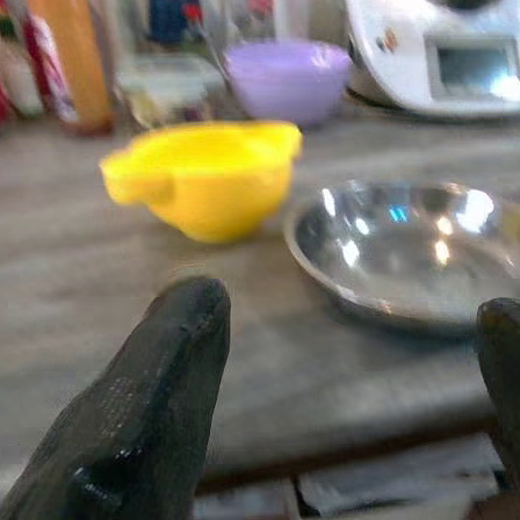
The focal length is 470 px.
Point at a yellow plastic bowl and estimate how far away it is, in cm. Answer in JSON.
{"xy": [212, 179], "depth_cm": 27.7}
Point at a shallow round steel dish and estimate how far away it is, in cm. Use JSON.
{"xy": [407, 254], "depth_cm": 30.1}
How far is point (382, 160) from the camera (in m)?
0.472
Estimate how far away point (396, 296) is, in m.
0.272
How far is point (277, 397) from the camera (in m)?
0.208
